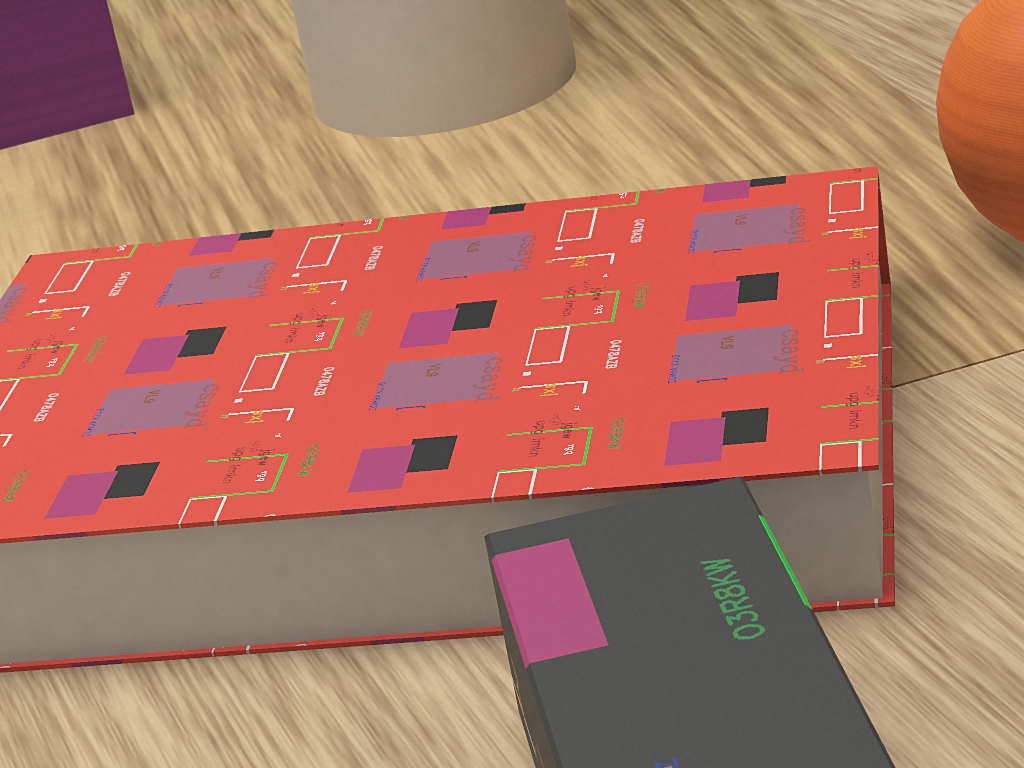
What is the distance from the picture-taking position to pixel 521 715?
0.444m

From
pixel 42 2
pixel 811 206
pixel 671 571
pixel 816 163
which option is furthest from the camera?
pixel 42 2

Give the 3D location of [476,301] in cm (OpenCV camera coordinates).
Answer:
(-0.7, -1.7, 53.7)

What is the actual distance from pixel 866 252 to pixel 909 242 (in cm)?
7.3

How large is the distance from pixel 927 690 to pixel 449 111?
0.309 m

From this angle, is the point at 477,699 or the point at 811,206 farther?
the point at 811,206

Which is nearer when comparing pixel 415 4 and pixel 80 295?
pixel 80 295

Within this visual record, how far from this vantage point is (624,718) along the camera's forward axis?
0.379 meters

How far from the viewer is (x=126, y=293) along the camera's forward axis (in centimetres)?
57.1

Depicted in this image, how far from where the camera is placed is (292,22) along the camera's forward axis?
0.818 meters

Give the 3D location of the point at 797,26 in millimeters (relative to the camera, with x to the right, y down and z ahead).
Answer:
(81, -101, 738)

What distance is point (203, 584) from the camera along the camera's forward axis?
0.479 metres

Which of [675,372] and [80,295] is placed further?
[80,295]

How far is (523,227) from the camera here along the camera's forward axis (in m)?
0.567

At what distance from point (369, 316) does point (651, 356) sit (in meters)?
0.069

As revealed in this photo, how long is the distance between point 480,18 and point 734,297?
205 millimetres

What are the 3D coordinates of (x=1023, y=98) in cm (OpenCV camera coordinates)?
(10.6, -5.9, 54.1)

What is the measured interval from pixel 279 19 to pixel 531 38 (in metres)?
0.139

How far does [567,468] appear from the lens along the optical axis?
0.466 metres

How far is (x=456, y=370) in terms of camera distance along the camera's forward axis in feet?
1.671

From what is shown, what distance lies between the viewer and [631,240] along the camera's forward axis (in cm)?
55.1

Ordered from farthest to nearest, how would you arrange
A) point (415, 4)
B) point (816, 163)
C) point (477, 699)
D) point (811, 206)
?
point (415, 4)
point (816, 163)
point (811, 206)
point (477, 699)

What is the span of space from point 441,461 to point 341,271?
97 mm
